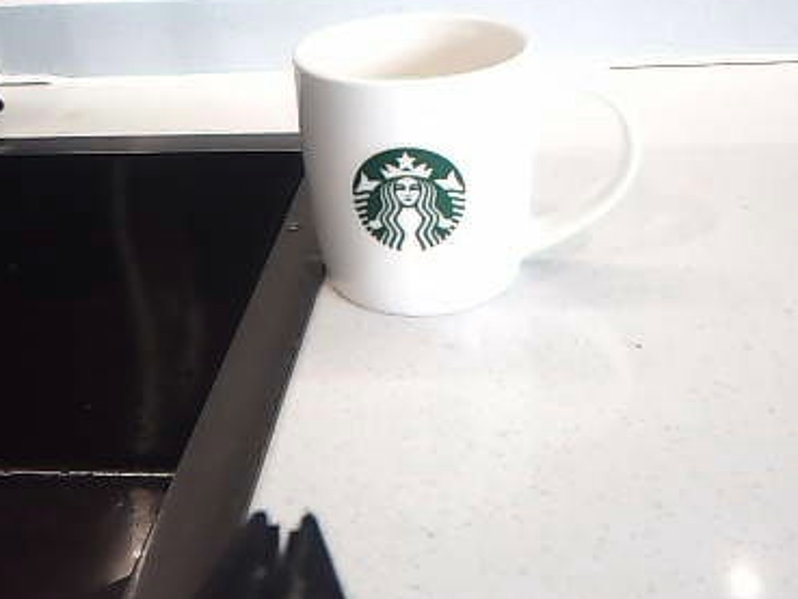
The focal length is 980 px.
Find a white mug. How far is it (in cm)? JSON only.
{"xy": [418, 113], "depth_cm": 31.7}
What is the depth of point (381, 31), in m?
0.383
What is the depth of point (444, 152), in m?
0.323
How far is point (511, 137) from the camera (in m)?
0.334
